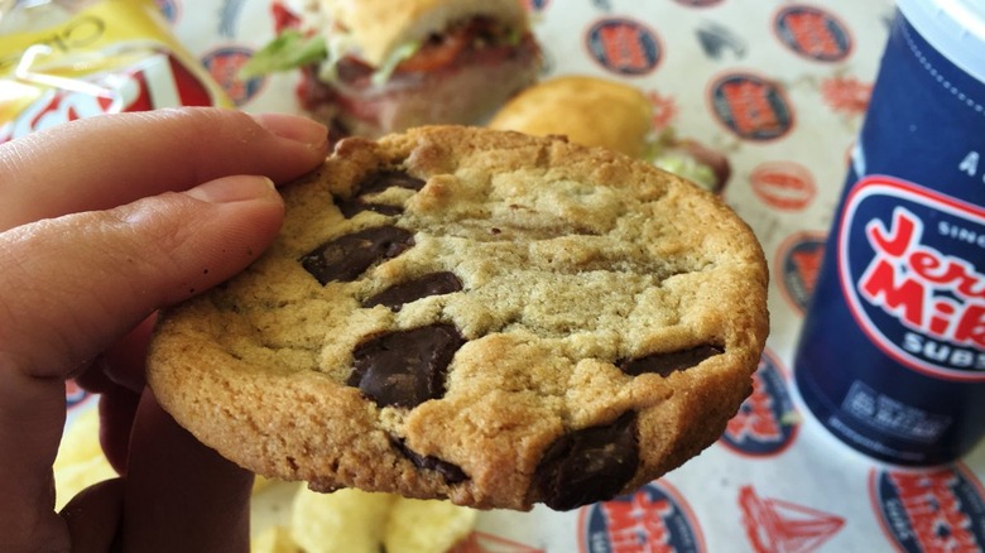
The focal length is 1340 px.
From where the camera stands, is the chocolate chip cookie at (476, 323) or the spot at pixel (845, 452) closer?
chocolate chip cookie at (476, 323)
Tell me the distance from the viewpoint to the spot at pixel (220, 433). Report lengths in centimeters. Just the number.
18.3
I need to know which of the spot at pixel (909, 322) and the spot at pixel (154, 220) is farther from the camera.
spot at pixel (909, 322)
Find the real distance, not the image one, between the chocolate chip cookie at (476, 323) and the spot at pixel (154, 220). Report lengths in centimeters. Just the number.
4.9
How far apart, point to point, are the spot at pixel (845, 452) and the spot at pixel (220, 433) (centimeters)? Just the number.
15.3
